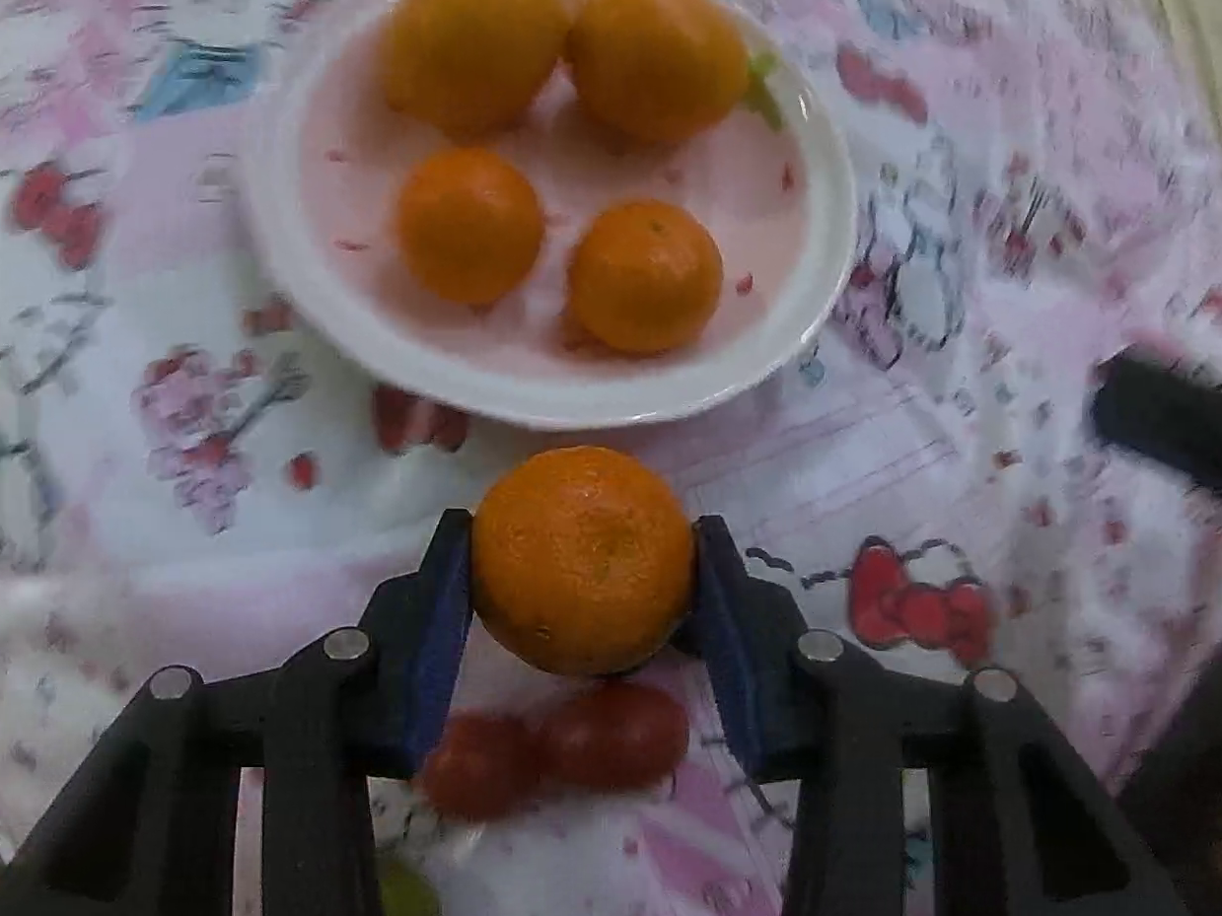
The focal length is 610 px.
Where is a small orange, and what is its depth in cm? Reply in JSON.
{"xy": [469, 217], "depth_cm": 14.6}
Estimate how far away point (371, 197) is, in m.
0.18
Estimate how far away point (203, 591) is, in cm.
12.8
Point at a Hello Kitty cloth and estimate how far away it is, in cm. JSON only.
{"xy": [119, 466], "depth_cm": 12.7}
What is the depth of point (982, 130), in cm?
23.4
